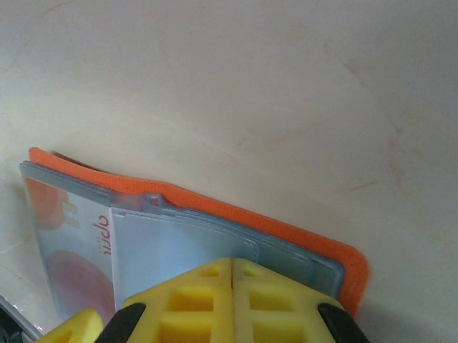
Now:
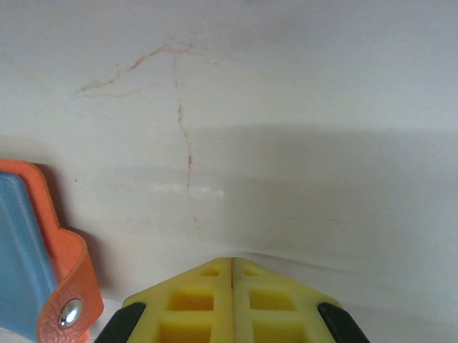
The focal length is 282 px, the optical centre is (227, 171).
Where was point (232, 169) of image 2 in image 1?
out of view
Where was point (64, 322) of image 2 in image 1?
out of view
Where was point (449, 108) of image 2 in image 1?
out of view
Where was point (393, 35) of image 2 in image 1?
out of view
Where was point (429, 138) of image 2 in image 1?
out of view
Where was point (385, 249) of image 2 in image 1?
out of view
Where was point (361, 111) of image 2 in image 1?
out of view
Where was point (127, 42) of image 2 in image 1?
out of view
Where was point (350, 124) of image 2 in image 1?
out of view
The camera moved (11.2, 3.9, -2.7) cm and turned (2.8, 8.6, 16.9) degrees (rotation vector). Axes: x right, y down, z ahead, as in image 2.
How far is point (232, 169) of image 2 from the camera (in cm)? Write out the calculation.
Match in image 1: out of view, so can't triangulate
Depth ≈ 9.2 cm
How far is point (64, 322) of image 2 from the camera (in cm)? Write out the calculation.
Match in image 1: out of view, so can't triangulate
Depth ≈ 10.8 cm
